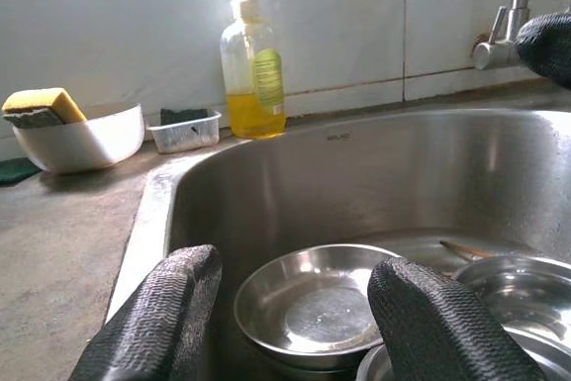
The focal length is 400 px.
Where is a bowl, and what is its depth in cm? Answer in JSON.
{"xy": [94, 144], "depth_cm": 40.7}
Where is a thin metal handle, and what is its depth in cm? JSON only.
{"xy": [503, 9], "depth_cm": 46.0}
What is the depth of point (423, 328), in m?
0.077
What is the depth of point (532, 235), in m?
0.475
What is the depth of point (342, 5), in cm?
50.3
